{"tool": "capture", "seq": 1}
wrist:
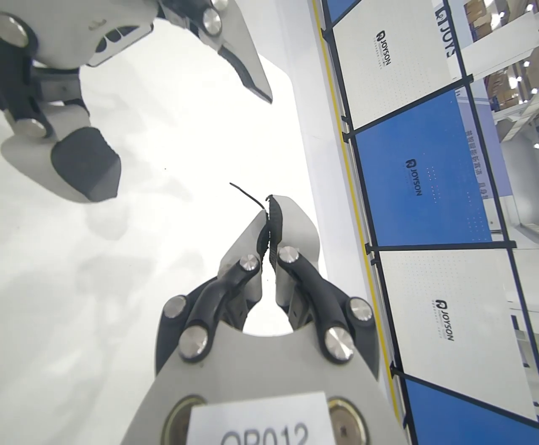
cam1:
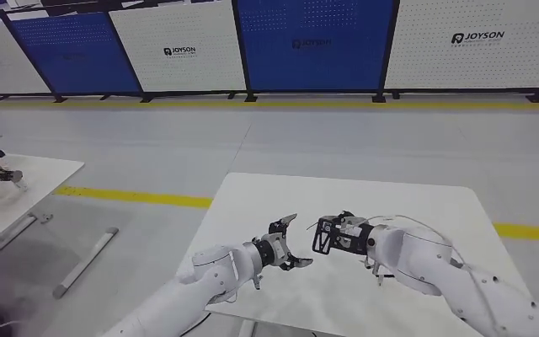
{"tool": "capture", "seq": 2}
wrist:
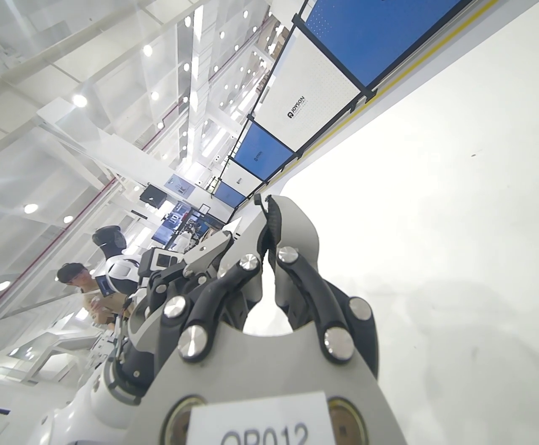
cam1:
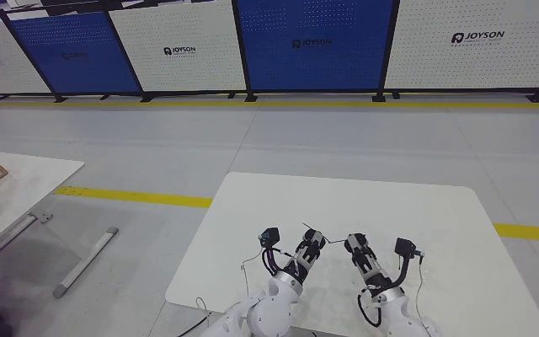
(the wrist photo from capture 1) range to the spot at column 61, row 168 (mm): 83
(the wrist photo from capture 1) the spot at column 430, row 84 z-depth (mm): 1748
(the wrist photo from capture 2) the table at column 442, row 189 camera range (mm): 201
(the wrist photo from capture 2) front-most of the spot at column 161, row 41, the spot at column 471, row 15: spot at column 471, row 15
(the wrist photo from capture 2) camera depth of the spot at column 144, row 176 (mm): 3858
